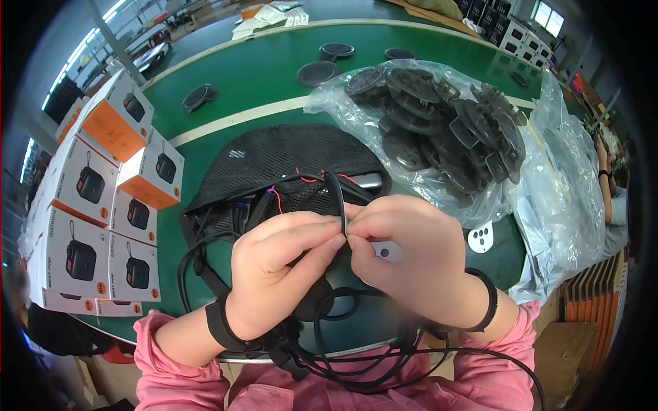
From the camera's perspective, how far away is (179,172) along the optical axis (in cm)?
31.7

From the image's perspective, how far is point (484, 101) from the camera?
0.769ft

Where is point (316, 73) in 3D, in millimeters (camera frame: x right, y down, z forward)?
(-9, -293, 386)

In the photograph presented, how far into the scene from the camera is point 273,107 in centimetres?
36.0

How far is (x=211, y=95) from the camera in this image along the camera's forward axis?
0.396 m

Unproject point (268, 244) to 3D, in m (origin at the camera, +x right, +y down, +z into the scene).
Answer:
(-0.034, 0.022, 0.132)

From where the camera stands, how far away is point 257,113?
359mm

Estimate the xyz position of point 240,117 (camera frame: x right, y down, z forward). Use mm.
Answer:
(-155, -177, 358)

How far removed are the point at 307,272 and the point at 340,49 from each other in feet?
1.708

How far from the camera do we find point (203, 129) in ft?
1.170

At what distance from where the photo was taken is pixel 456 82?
28.8 centimetres

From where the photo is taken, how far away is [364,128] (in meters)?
0.320

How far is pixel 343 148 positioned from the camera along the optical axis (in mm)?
264
